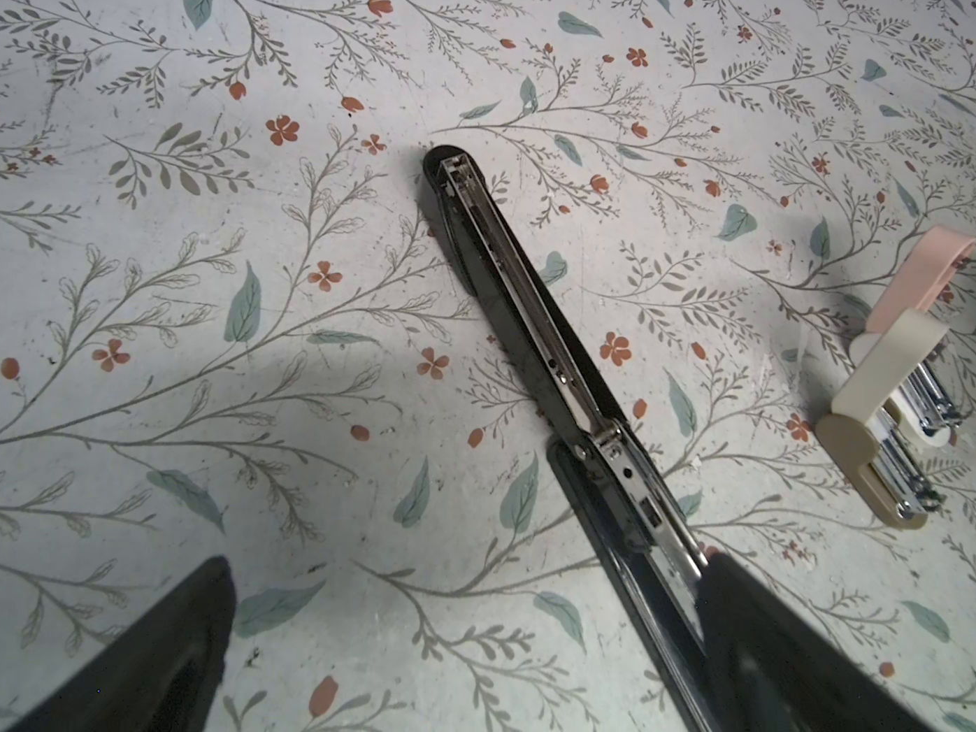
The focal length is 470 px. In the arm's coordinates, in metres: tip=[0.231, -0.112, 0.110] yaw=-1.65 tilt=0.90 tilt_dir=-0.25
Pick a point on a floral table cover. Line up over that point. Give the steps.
Floral table cover: at (145, 345)
Where the gripper would land: (408, 562)
Gap right in the image ≈ -0.109 m
Gap up in the image ≈ 0.077 m
Image right, in the arm's axes = (cos(yaw), sin(yaw)) = (cos(-1.65), sin(-1.65)) = (-0.079, -0.997)
Image up, in the arm's axes = (-sin(yaw), cos(yaw)) = (0.997, -0.079)
Move = gap right * image right + gap up * image up = -0.109 * (-0.079, -0.997) + 0.077 * (0.997, -0.079) = (0.085, 0.103) m
Target = tip + move = (0.231, -0.112) + (0.085, 0.103) = (0.316, -0.009) m
Length of the move = sqrt(0.085^2 + 0.103^2) = 0.134 m
Already lined up (within 0.02 m)? 0.134 >= 0.02, so no
